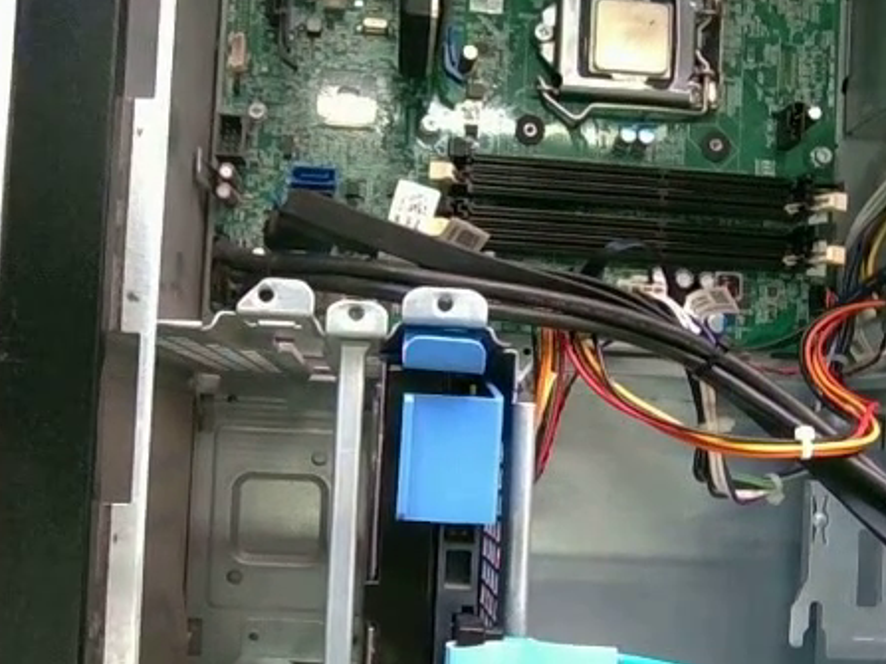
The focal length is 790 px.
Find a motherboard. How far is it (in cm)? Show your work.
Location: (619, 102)
Opposite edges: (223, 104), (836, 144)
Size in the image = √((836 − 223)² + (144 − 104)²) = 614 px
Actual size ≈ 24.4 cm
Depth = focal length × actual size ÷ size in the image = 790 × 24.4 ÷ 614 = 31.4 cm
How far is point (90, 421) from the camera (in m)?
0.14
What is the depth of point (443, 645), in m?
0.16
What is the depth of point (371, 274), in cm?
23.5
